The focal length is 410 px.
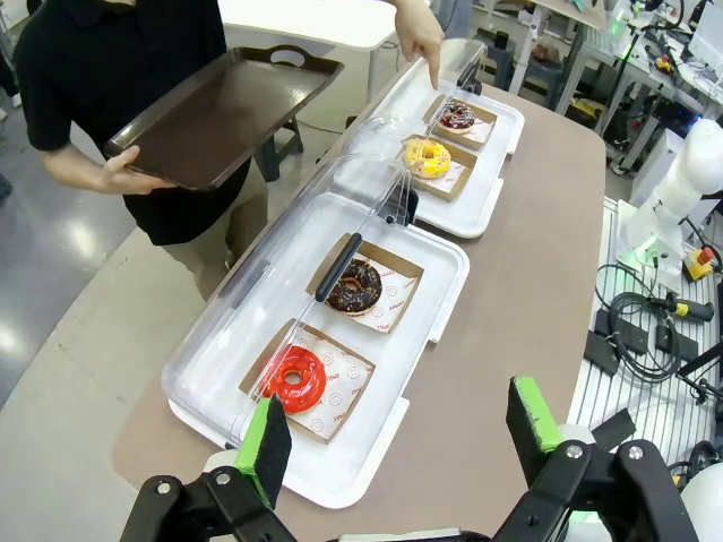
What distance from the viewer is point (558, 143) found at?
1088 mm

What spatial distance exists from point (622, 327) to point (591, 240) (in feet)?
0.892

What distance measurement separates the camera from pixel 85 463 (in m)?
1.172

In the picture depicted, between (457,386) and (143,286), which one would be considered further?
(143,286)

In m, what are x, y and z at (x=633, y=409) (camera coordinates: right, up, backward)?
(0.652, -0.325, -0.793)

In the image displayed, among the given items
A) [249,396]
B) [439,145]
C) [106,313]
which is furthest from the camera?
[106,313]

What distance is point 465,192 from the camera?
2.859 ft

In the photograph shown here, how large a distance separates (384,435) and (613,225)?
3.536ft

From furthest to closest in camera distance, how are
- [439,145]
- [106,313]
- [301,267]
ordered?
[106,313] > [439,145] > [301,267]

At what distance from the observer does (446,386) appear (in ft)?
1.980

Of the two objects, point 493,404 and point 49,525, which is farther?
point 49,525

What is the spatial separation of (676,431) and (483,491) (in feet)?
2.189

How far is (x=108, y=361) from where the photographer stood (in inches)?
55.55

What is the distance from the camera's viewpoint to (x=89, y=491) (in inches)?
44.07

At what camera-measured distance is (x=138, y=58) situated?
52.0cm

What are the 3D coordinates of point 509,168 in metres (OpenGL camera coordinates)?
(0.371, 0.258, -0.961)

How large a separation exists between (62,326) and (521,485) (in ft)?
5.888

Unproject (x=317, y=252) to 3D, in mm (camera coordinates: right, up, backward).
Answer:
(-76, 31, -705)

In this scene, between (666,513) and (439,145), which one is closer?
(666,513)

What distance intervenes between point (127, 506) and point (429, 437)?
126.0 cm

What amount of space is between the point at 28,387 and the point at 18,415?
0.135 meters

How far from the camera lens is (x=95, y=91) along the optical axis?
1.640ft

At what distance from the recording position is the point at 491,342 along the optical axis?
66.4 cm
